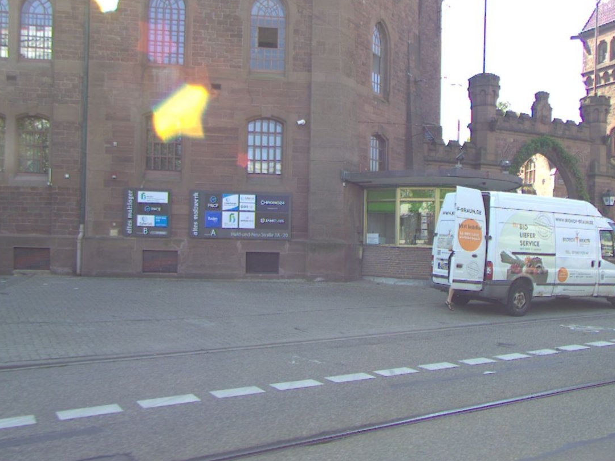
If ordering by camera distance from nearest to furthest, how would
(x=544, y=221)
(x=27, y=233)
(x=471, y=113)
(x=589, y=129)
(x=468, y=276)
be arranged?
(x=468, y=276) → (x=544, y=221) → (x=27, y=233) → (x=471, y=113) → (x=589, y=129)

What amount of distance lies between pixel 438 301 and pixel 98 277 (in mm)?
8717

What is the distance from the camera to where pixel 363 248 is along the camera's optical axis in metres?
17.3

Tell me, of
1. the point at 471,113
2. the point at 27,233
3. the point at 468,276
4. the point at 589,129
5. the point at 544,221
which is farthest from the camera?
the point at 589,129

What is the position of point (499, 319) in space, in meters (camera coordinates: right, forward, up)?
(3.69, 10.86, -1.66)

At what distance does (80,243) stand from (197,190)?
360 cm

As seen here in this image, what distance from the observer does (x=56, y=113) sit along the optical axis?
1609 centimetres

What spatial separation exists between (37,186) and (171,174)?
153 inches

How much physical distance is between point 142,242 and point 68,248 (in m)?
2.16

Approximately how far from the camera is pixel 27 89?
16.1 m

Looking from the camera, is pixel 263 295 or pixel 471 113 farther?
pixel 471 113

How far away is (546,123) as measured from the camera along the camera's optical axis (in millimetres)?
24577

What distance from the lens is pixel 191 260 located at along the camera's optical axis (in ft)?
53.9

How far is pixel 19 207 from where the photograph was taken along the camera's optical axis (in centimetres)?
1613

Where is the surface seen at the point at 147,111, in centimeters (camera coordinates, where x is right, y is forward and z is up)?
(-474, 1657, 338)

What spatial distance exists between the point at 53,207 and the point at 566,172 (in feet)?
68.8

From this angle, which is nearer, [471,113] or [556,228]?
[556,228]

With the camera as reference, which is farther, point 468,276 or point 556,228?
point 556,228

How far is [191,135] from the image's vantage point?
16.5 metres

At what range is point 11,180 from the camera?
1611 cm

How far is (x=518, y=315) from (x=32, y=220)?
13.3 m

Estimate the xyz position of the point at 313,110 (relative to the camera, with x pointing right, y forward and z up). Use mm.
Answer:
(172, 16782, 3446)

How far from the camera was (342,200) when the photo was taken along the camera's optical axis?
16.8 metres
